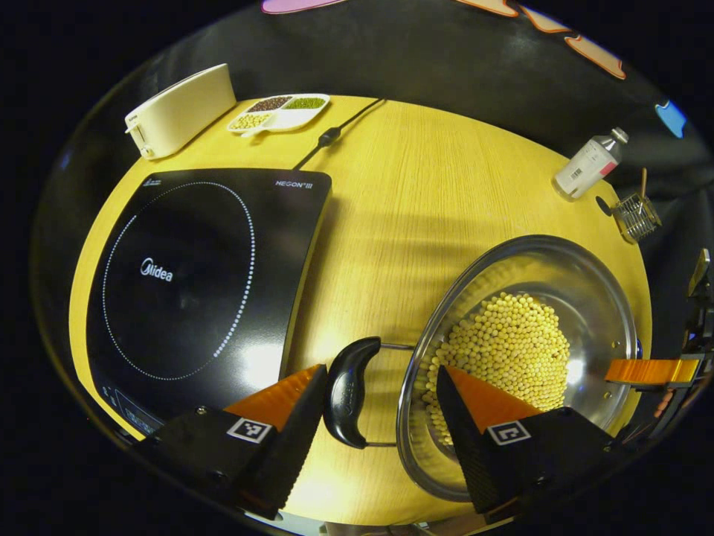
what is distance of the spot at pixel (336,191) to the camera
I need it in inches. 9.5 in.
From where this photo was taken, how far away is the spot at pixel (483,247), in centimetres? 21.9 cm.
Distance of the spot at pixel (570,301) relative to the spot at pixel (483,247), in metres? 0.116 m.
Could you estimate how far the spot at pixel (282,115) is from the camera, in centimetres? 28.6 cm.
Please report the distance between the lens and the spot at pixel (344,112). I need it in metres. 0.307 m.
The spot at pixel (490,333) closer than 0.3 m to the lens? Yes.
